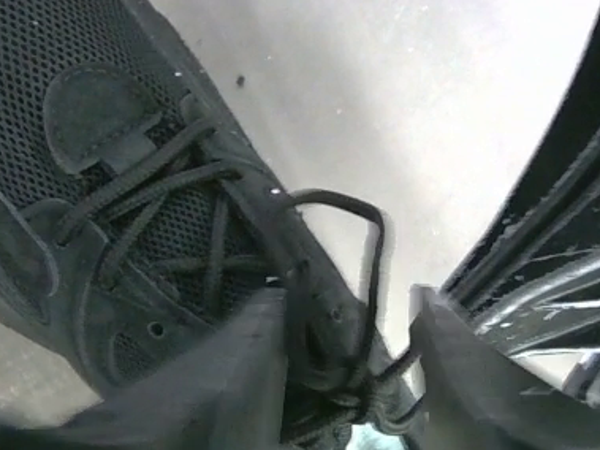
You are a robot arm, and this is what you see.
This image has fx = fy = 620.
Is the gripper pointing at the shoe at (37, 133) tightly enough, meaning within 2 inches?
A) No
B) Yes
A)
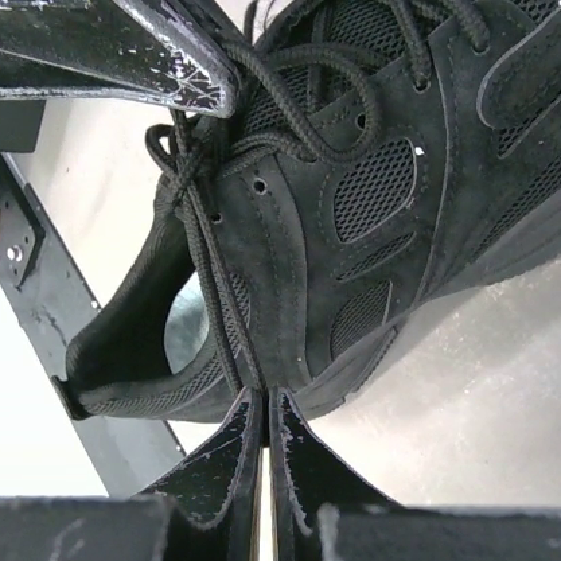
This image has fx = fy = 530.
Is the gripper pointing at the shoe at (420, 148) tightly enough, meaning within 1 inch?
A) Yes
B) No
B)
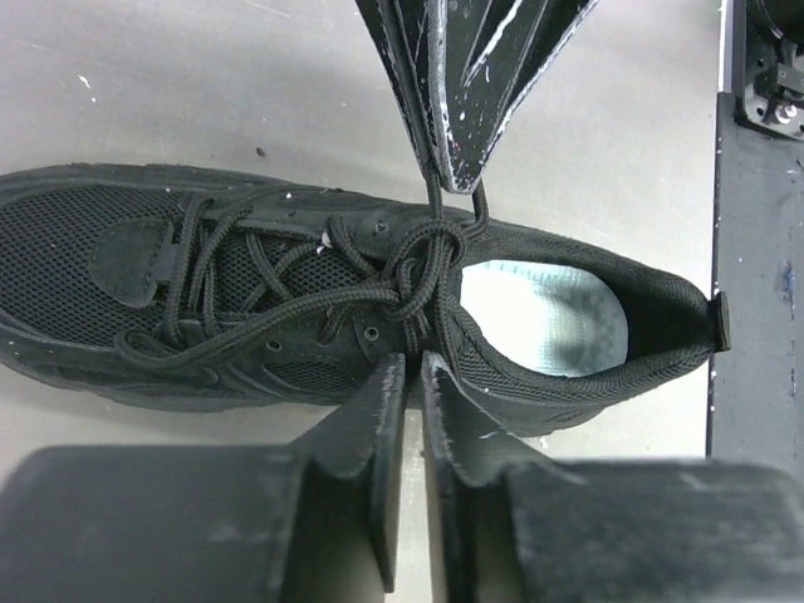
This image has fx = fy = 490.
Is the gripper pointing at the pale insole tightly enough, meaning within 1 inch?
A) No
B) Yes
A)
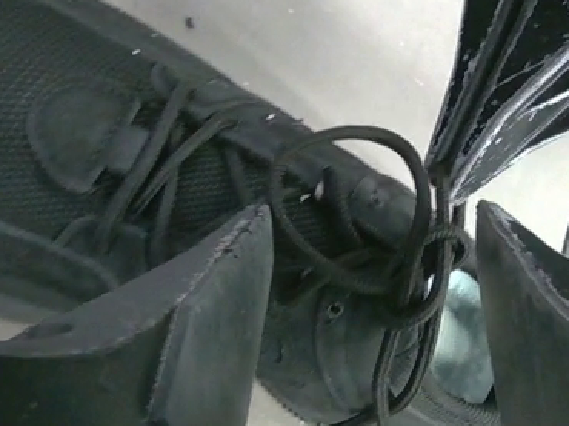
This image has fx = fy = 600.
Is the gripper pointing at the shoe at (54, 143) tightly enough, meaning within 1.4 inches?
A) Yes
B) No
B)
